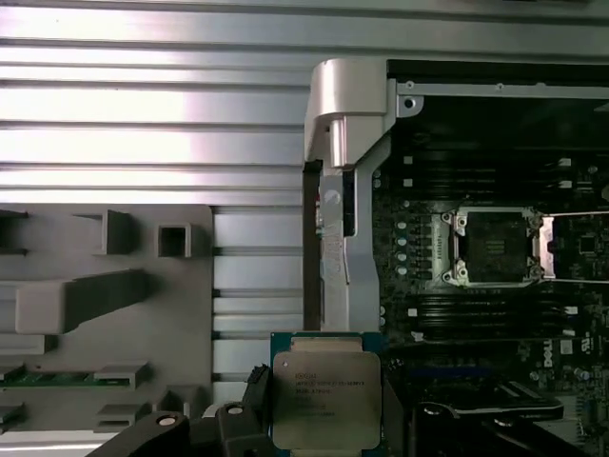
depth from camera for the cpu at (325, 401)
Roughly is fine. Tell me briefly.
Roughly 15 centimetres from the viewpoint.
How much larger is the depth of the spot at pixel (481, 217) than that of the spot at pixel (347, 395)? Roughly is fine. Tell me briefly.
by 20 centimetres
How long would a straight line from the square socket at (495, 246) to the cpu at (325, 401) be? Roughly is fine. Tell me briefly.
The distance is about 27 centimetres.
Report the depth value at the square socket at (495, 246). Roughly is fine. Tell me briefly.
The camera is 35 centimetres from the square socket at (495, 246).
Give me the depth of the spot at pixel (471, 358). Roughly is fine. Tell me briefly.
Roughly 35 centimetres from the viewpoint.
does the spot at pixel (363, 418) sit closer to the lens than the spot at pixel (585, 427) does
Yep.
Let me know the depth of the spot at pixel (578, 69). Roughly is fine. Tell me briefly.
Roughly 20 centimetres from the viewpoint.
